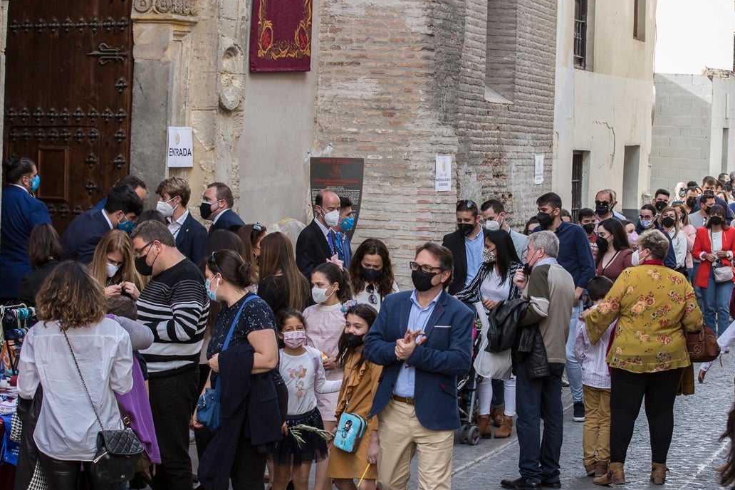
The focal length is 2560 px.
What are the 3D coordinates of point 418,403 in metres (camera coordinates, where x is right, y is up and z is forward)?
(0.25, -0.79, 12.80)

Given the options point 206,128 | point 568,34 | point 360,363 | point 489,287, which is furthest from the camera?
point 568,34

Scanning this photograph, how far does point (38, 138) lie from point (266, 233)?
9.52 feet

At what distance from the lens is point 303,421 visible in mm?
13980

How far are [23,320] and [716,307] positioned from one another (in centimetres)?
1435

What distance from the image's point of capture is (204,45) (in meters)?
22.4

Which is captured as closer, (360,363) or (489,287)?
(360,363)

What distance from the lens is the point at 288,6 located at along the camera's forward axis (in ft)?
82.0

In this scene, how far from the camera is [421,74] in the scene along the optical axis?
26312mm

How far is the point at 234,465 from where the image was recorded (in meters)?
13.1

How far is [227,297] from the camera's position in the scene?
12944 mm

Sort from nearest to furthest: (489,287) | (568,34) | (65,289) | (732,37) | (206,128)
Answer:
1. (65,289)
2. (489,287)
3. (206,128)
4. (568,34)
5. (732,37)

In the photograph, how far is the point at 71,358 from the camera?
11477 mm

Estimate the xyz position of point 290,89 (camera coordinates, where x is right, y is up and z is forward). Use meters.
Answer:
(-0.77, 1.56, 25.73)

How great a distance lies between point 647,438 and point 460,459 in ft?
7.09

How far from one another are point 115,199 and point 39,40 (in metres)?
5.69

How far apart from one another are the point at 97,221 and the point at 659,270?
366 cm

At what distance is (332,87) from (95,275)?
41.6 ft

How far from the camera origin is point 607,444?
17665 mm

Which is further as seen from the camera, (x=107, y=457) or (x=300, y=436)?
(x=300, y=436)

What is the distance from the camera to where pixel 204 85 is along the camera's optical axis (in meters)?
22.5

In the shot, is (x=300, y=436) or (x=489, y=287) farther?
(x=489, y=287)

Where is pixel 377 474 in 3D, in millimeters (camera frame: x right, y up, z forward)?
(54, -1207, 13468)
